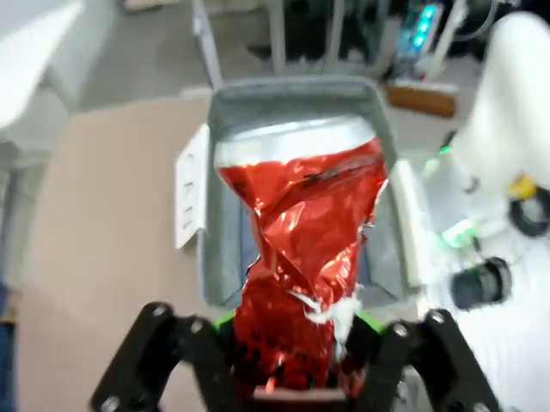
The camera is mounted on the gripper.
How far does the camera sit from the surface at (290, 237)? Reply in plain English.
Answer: The camera's distance to the surface at (290, 237) comes out to 107mm.
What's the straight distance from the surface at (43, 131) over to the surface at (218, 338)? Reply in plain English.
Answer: The distance of the surface at (43, 131) from the surface at (218, 338) is about 2188mm.
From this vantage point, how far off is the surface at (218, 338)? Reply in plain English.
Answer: In this image, the depth of the surface at (218, 338) is roughly 103mm.
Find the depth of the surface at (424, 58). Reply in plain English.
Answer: The estimated depth of the surface at (424, 58) from the camera is 1635mm.
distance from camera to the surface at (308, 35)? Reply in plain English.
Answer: The surface at (308, 35) appears at a camera distance of 1505mm.
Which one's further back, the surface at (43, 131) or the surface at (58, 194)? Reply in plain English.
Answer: Checking the surface at (43, 131) against the surface at (58, 194), the farther from the camera turns out to be the surface at (43, 131).
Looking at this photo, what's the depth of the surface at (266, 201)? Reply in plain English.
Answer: Along the camera's viewing axis, the surface at (266, 201) is 109mm out.
